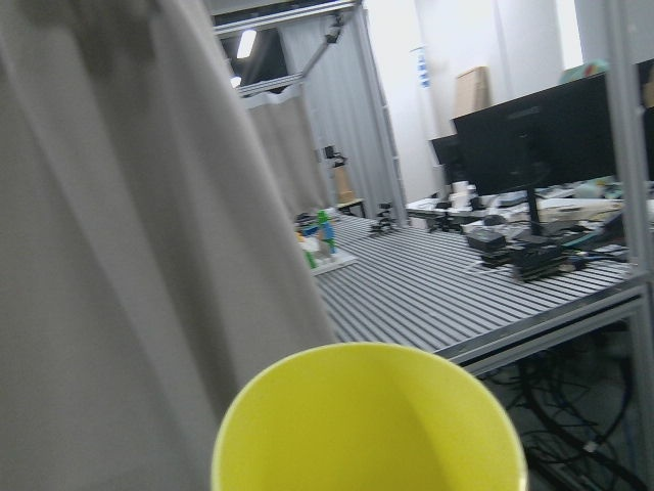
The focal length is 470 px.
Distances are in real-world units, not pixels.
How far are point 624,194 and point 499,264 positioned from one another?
0.34 metres

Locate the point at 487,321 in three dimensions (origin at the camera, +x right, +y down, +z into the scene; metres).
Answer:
(0.309, 0.143, 0.911)

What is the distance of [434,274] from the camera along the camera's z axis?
1250 mm

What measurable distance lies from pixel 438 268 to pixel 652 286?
0.51 metres

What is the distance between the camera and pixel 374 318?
3.510ft

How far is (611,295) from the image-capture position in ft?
2.90

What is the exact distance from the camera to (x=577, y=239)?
108.0 cm

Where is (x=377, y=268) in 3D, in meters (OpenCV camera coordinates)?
(0.157, 0.065, 1.472)

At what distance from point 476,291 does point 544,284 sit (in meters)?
0.14

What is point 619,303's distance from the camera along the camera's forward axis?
895 mm

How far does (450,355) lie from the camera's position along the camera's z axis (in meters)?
0.84

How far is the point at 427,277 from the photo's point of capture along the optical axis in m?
1.25

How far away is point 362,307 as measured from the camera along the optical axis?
1.16 m

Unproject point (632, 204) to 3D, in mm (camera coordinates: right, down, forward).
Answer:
(572, -81, 886)

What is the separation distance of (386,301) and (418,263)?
284 millimetres

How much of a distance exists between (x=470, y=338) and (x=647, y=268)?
36.6cm

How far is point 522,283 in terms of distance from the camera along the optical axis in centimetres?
101.9
